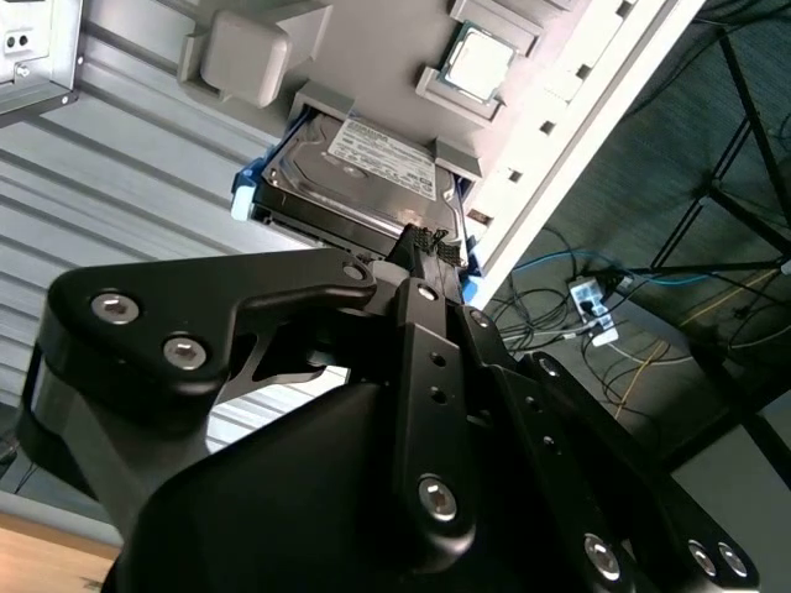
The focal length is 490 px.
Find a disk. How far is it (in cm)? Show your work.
Pixel: (360, 167)
Edge pixels: (277, 154), (464, 229)
Size in pixels = √((464 − 277)² + (229 − 154)²) = 201 px
Real size ≈ 9.8 cm
Distance from the camera = focal length × real size / size in pixels = 490 × 9.8 / 201 = 23.9 cm
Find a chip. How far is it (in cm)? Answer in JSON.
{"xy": [481, 63], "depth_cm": 29.8}
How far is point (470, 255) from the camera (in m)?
0.239
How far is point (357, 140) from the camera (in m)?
0.282
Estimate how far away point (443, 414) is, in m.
0.081
